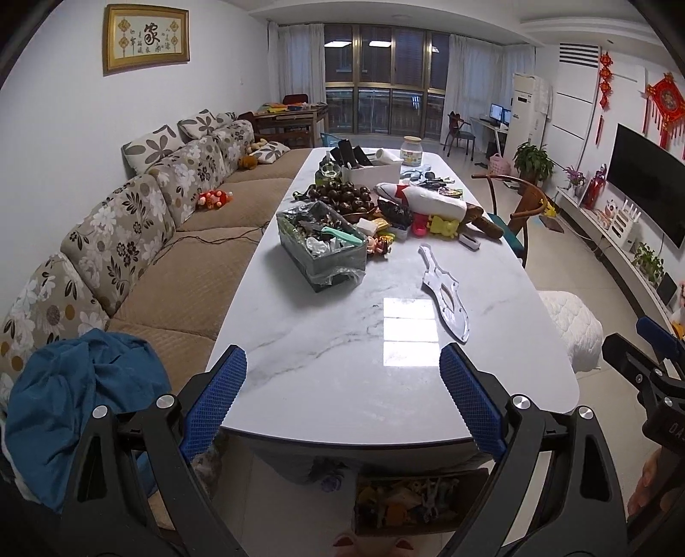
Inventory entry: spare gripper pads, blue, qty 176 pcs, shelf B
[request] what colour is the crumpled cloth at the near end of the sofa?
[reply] The cloth is blue.
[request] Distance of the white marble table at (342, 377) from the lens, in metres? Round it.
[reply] about 0.4 m
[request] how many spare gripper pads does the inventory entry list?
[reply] 176 pcs
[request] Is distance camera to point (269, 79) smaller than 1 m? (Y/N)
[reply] N
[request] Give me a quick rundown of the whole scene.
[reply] It's a living room with a long marble-look table in the middle, piled with mixed small items and a bin. A brown sofa with floral cushions runs along the left wall, and a wall-mounted screen, plants and red hanging decorations are on the right. Tall windows with pale curtains are at the far end, and black gripper arms with blue pads show in the foreground.
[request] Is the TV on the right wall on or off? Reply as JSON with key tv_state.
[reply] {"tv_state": "off"}
